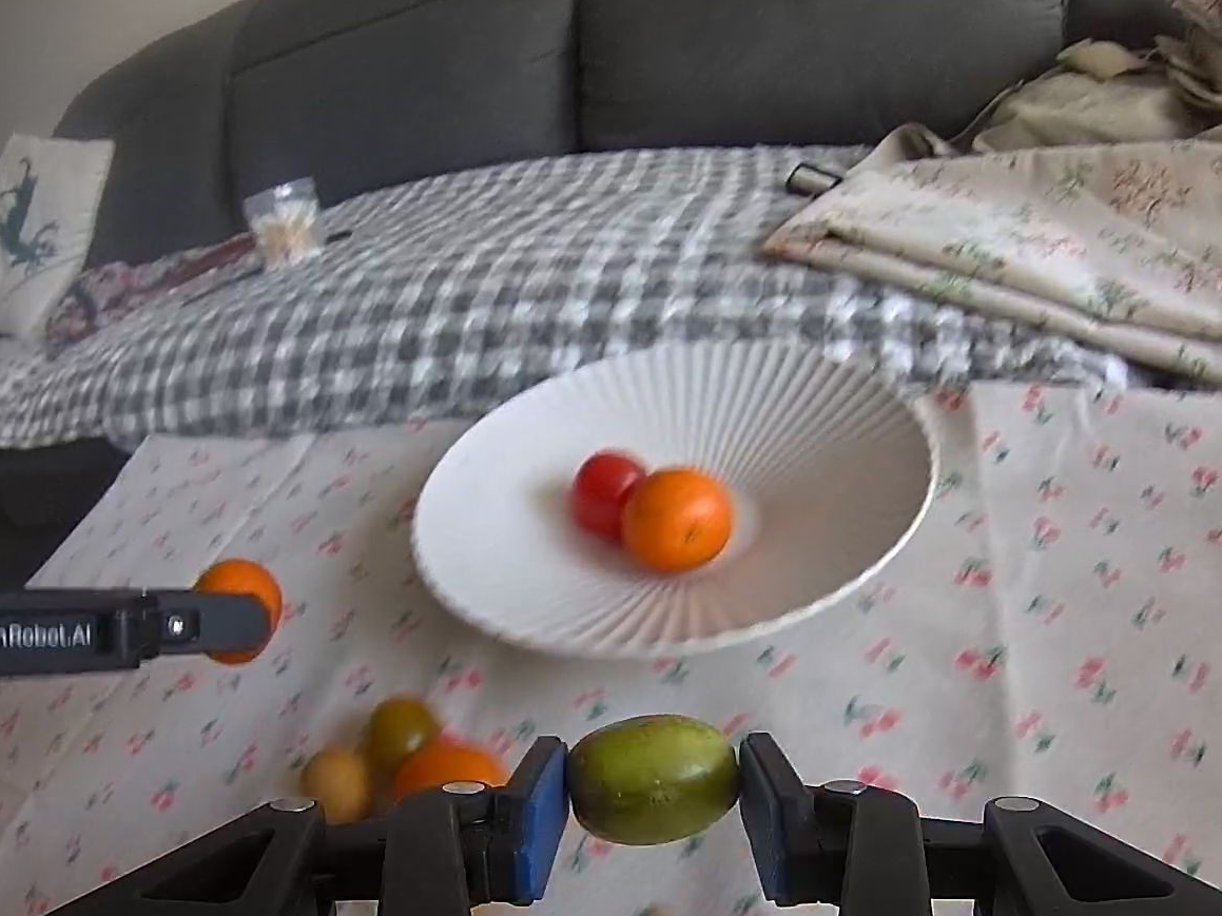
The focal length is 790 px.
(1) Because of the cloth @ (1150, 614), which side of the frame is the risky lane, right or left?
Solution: right
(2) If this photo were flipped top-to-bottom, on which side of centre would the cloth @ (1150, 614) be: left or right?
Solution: right
